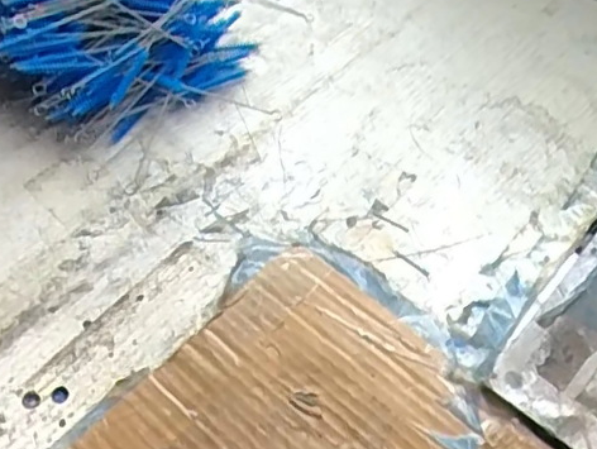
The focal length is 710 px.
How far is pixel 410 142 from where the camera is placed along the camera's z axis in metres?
0.481

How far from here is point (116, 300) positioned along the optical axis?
401 millimetres

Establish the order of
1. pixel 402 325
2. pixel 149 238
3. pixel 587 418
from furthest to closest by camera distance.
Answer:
pixel 149 238 > pixel 402 325 > pixel 587 418

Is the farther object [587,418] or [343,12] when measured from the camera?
[343,12]

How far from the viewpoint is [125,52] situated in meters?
0.464

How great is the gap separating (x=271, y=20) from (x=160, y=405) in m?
0.322

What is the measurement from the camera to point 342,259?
0.418m

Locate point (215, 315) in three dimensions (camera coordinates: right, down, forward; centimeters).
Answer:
(-4.6, 5.0, 39.2)

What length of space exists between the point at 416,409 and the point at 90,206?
230 mm

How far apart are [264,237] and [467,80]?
20.6 centimetres

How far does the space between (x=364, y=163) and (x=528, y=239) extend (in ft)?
0.375

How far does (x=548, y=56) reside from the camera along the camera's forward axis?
1.766 ft

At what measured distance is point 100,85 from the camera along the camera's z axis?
18.04 inches

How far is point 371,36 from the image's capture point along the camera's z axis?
0.550 metres

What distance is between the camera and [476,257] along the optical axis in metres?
0.423

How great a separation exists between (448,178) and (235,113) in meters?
0.152

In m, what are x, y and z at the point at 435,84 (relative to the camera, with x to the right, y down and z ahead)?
(0.101, -0.103, 0.517)

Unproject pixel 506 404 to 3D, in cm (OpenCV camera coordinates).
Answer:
(10.5, 9.1, 35.9)

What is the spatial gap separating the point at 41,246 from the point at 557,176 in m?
0.328

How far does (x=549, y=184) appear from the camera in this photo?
460 mm

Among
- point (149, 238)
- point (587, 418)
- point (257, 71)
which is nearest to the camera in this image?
point (587, 418)

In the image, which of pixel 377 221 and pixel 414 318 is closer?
pixel 414 318

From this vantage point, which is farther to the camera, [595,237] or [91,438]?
[595,237]
